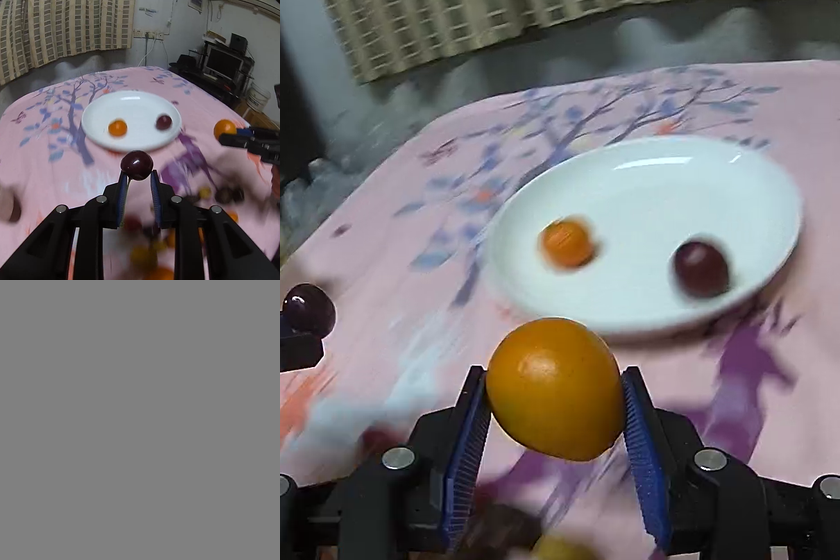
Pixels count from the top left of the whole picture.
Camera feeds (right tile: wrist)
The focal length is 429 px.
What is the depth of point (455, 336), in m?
0.325
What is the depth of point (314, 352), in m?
0.178
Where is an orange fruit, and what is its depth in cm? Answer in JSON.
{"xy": [553, 388], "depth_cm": 9.8}
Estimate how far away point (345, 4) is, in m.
1.027
